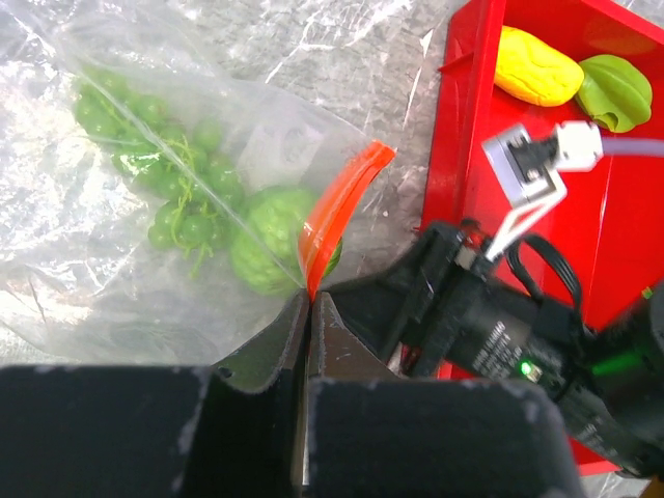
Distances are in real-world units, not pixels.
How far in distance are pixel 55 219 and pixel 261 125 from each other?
15.7 centimetres

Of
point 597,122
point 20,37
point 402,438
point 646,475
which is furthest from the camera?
point 597,122

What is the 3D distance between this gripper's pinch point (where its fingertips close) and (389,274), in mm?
71

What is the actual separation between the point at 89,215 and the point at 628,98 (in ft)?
1.65

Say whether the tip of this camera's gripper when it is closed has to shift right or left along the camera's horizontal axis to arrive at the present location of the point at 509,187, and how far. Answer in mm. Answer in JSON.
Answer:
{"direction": "right", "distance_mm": 98}

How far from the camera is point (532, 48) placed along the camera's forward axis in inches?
13.83

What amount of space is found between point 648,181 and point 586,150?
33.6 centimetres

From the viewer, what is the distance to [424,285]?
0.647 ft

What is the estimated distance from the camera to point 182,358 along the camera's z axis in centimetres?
30.9

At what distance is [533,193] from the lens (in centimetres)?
20.3

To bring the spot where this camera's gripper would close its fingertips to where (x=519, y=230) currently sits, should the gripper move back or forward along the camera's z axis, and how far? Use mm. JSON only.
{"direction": "forward", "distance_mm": 55}

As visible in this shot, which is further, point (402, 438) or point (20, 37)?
point (20, 37)

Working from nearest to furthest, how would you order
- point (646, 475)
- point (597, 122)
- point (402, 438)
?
point (402, 438)
point (646, 475)
point (597, 122)

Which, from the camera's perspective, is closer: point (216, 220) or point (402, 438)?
point (402, 438)

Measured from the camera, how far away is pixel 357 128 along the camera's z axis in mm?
348

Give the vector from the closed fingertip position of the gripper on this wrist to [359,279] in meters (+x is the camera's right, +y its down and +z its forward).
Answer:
(0.022, -0.002, 0.080)

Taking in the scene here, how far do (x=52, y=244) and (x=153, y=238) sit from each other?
0.06 m

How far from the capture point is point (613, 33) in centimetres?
37.4

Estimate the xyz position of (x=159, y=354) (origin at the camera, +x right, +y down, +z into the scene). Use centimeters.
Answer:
(-12.8, 7.7, 30.2)

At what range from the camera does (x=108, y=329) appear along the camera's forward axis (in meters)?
0.29

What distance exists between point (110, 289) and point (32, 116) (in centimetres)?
12.3

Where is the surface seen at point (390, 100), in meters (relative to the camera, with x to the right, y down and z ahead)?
(0.053, -0.134, 0.359)

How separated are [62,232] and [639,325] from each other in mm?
321

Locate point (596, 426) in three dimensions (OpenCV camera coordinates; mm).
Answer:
(125, 82, 188)

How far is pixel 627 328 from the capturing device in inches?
6.16

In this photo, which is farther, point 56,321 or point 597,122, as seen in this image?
point 597,122

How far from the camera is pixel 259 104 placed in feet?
1.02
